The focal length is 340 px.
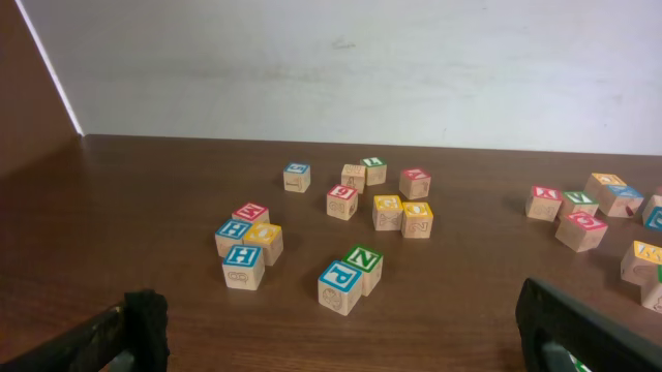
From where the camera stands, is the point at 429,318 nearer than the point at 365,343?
No

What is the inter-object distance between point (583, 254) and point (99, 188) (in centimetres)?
62.7

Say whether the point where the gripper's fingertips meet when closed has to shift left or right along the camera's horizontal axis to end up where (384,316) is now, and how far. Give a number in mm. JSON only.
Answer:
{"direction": "right", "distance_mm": 47}

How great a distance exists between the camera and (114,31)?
1.865ft

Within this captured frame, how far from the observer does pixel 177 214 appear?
1.400ft

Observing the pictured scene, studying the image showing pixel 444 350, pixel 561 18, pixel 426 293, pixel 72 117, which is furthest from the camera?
pixel 72 117

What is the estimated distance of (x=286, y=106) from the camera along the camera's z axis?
0.600 m

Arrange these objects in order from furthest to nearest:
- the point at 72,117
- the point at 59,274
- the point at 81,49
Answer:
the point at 72,117, the point at 81,49, the point at 59,274

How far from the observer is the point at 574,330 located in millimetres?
68

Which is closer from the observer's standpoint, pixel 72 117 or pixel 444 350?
pixel 444 350

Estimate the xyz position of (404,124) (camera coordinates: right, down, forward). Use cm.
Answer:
(12.9, -11.0, 59.5)

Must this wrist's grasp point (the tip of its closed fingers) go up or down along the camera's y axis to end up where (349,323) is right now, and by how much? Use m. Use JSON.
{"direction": "down", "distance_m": 0.084}

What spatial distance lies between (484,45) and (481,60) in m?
0.022

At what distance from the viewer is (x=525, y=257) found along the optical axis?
0.359 meters

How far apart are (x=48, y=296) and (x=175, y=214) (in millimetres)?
149

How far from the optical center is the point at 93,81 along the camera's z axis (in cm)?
61.6

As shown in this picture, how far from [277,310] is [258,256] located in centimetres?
5.2

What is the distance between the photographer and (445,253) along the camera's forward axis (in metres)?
0.365

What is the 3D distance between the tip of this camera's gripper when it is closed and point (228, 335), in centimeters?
22.0

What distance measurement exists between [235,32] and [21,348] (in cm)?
48.3

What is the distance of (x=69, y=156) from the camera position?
57.7cm

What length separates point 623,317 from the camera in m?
0.292

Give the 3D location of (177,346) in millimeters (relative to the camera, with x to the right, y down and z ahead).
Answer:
(-124, 129, 268)

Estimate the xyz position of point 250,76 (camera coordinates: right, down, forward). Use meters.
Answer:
(-0.140, -0.190, 0.580)

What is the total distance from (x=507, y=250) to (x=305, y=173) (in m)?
0.265

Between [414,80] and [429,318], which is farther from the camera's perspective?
[414,80]

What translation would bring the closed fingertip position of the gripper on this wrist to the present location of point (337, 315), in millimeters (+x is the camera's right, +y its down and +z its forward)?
(6, 80, 200)
